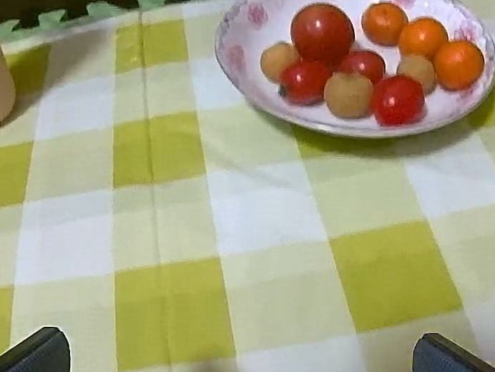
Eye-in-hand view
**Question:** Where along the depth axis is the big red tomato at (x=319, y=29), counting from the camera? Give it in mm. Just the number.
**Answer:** 326

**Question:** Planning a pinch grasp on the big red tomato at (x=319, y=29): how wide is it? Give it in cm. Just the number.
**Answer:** 4.2

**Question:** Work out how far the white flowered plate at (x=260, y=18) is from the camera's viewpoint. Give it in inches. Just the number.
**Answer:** 14.6

